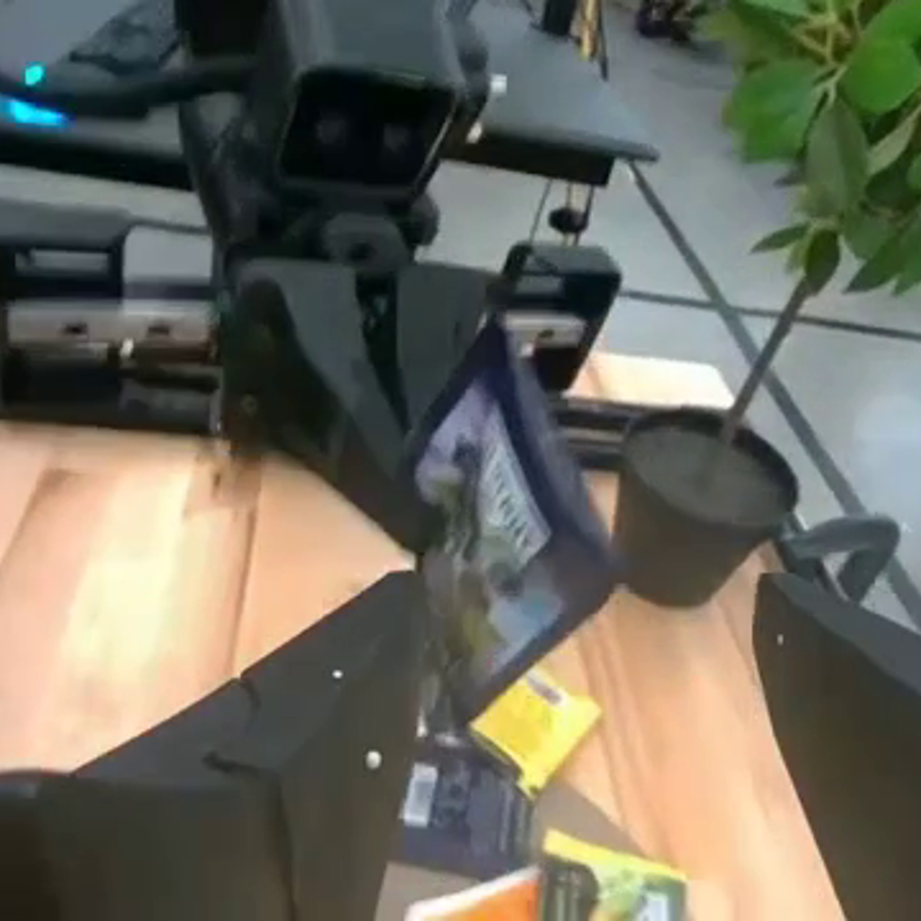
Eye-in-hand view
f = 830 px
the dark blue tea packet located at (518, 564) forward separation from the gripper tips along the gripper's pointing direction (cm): 4.4
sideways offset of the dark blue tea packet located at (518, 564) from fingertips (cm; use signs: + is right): -1.1
